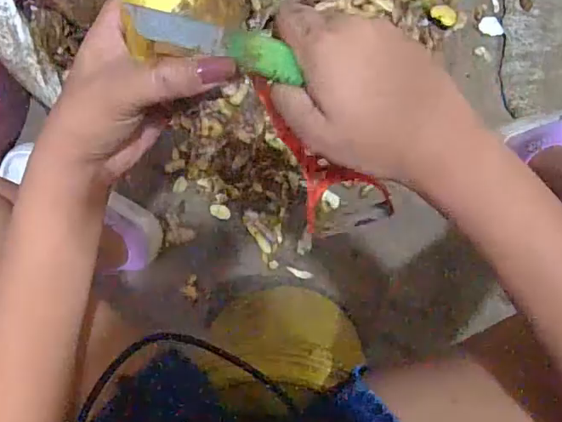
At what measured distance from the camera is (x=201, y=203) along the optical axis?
73.8cm

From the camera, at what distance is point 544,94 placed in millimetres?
676

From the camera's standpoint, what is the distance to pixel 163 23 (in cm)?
22.8

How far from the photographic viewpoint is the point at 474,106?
2.284ft

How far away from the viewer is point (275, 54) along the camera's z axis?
0.824ft

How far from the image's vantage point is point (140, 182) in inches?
28.70
